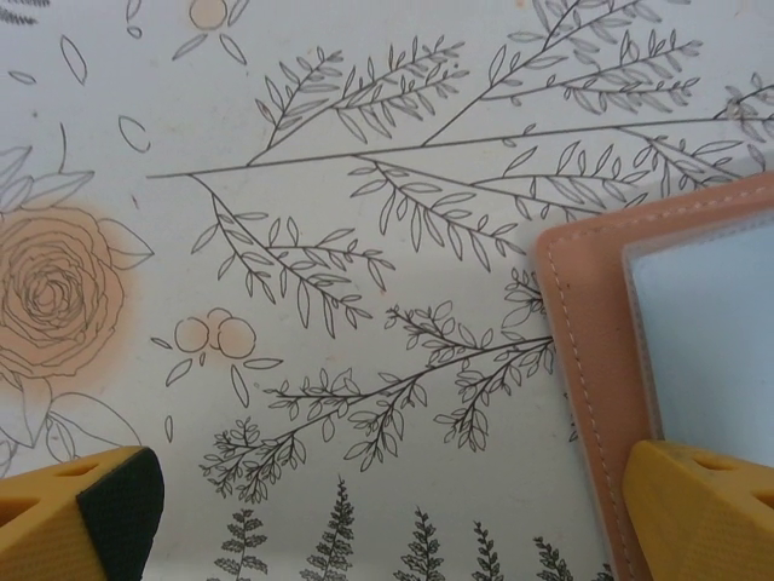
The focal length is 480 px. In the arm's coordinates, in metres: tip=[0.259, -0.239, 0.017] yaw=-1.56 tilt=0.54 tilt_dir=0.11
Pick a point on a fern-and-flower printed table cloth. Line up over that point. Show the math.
Fern-and-flower printed table cloth: pixel (275, 208)
Where the gripper would land: (394, 455)
Gap right in the picture ~ -0.026 m
Gap up in the picture ~ 0.055 m
Picture right, in the arm's axes = (cos(yaw), sin(yaw)) = (cos(-1.56), sin(-1.56)) = (0.011, -1.000)
Picture up, in the arm's axes = (-sin(yaw), cos(yaw)) = (1.000, 0.011)
Move = gap right * picture right + gap up * picture up = -0.026 * (0.011, -1.000) + 0.055 * (1.000, 0.011) = (0.055, 0.027) m
Goal = tip + move = (0.259, -0.239) + (0.055, 0.027) = (0.314, -0.212) m
Distance to move = sqrt(0.055**2 + 0.027**2) = 0.061 m
Lined up already (within 0.02 m)? 0.061 >= 0.02, so no
